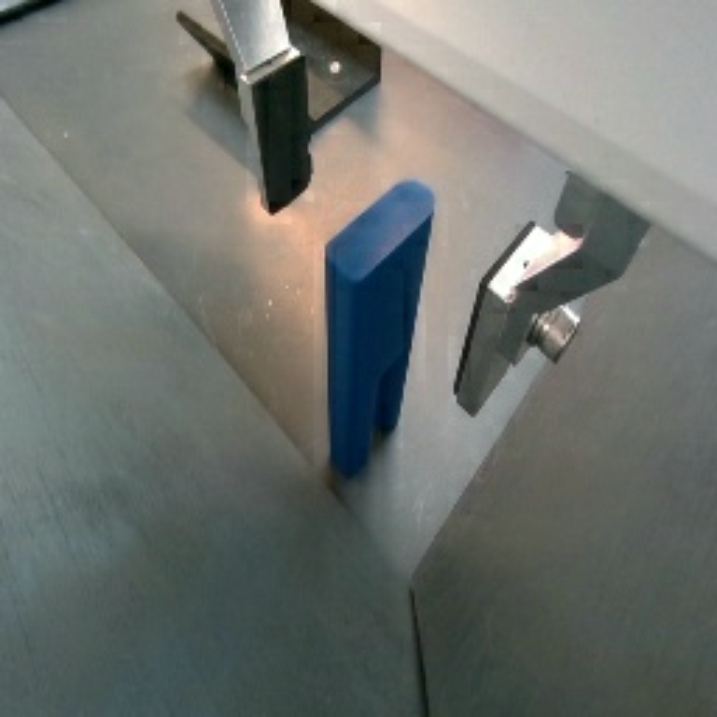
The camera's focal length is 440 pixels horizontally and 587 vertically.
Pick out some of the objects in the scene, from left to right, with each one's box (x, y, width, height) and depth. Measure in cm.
black metal bracket: [176, 0, 205, 132], 35.6 cm
blue plastic block: [325, 182, 109, 294], 12.4 cm

